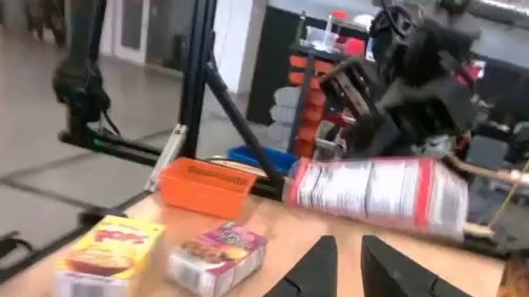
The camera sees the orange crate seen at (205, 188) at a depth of 567 mm.
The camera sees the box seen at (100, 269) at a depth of 341 mm.
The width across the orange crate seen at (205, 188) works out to 144 mm.
